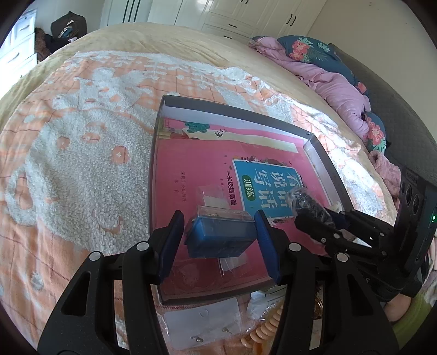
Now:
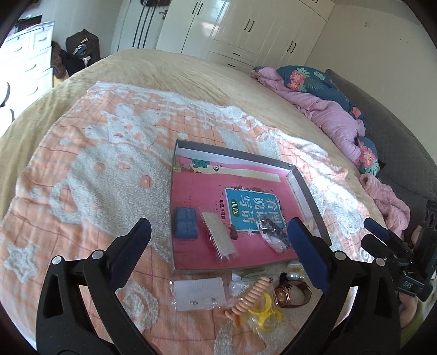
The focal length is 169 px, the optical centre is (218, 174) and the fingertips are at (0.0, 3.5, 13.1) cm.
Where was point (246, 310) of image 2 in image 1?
[269, 338]
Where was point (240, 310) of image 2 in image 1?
[262, 338]
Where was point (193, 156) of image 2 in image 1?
[187, 117]
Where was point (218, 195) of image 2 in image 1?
[224, 170]
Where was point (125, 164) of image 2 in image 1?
[94, 134]
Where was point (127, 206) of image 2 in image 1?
[91, 194]
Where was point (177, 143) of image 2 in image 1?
[164, 100]
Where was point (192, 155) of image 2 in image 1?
[186, 117]
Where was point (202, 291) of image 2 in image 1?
[209, 320]
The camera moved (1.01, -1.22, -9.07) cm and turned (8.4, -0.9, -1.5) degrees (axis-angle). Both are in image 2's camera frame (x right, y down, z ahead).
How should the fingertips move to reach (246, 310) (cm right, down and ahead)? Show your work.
Same point in image 1: (269, 338)
Lens distortion: too large to triangulate
Depth by eye ≈ 16.0 cm
Right of the camera ≈ 3.6 cm
Down from the camera ≈ 17.4 cm
From the fingertips = (right, down, depth) - fingertips = (3.6, 17.4, 16.0) - (0.0, 3.5, 13.1) = (3.6, 13.9, 2.9) cm
Would closing now pinch that exact spot? no
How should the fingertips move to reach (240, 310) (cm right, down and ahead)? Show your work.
Same point in image 1: (262, 338)
Lens distortion: too large to triangulate
Depth by eye ≈ 15.8 cm
Right of the camera ≈ 2.8 cm
Down from the camera ≈ 17.1 cm
From the fingertips = (right, down, depth) - fingertips = (2.8, 17.1, 15.8) - (0.0, 3.5, 13.1) = (2.8, 13.6, 2.7) cm
Would closing now pinch that exact spot? no
